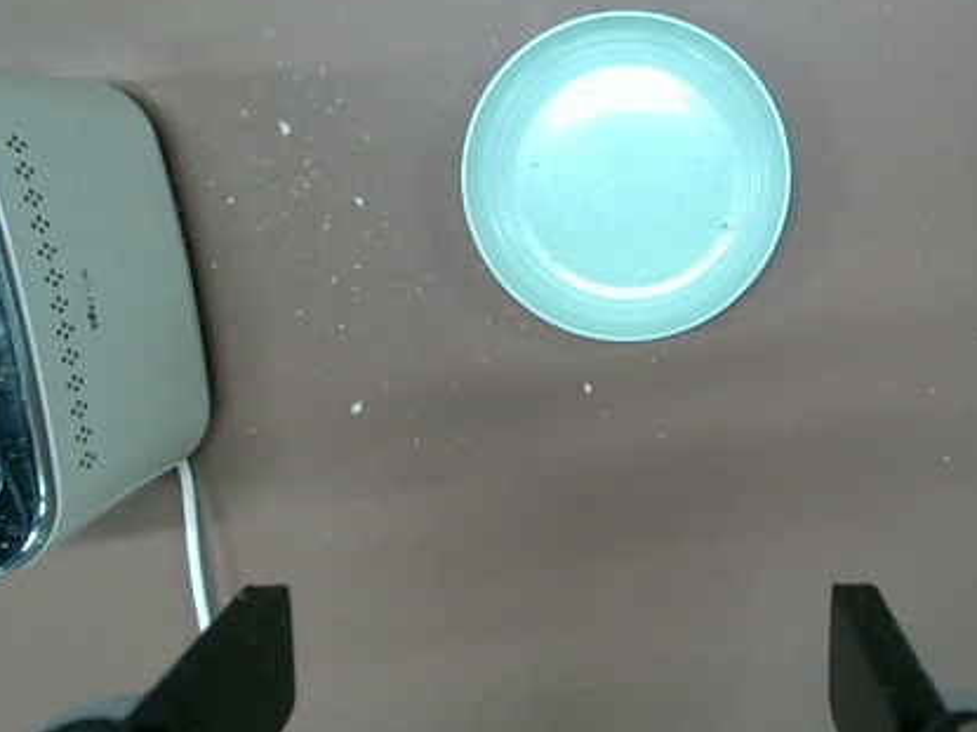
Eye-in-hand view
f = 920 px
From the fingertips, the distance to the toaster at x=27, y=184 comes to thirty-nine centimetres.
